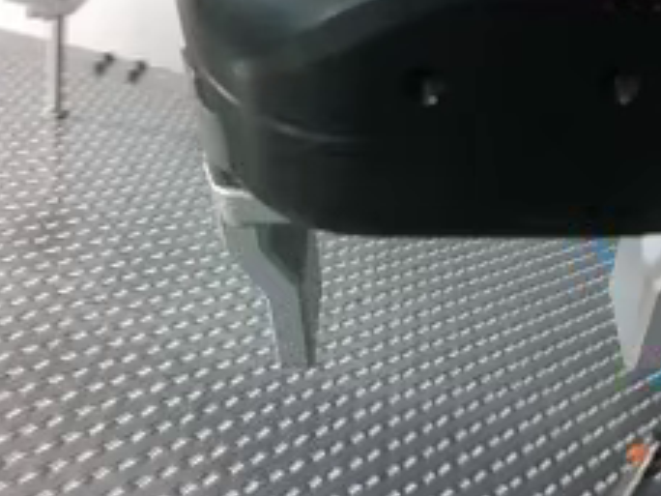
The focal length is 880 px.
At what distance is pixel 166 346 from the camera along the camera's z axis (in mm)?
517

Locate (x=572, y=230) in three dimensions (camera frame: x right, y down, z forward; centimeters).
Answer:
(2.6, -0.2, 9.5)

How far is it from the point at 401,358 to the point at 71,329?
196mm

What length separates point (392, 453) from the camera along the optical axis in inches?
18.60

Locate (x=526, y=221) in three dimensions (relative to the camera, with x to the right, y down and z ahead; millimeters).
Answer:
(21, -3, 94)

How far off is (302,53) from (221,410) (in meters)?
0.411

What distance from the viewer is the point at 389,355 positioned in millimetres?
549

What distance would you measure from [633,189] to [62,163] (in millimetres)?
632

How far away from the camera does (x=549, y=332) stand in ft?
2.002

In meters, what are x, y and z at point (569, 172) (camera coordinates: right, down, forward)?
(0.024, -0.008, 0.088)

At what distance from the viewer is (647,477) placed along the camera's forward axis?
25.5 centimetres

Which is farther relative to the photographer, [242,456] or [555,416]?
[555,416]

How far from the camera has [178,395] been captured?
0.479 m

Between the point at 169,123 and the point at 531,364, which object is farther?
the point at 169,123

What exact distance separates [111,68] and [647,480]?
712mm

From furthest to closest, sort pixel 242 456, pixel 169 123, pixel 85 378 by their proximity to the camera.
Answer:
1. pixel 169 123
2. pixel 85 378
3. pixel 242 456

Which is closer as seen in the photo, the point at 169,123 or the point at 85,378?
the point at 85,378

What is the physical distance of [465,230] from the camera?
0.095 m

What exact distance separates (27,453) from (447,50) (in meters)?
0.398

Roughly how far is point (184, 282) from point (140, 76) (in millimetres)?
344

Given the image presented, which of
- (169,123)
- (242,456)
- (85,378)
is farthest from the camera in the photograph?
(169,123)

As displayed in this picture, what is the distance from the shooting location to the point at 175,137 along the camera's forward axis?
759mm

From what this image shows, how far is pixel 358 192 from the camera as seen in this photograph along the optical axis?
0.091 m
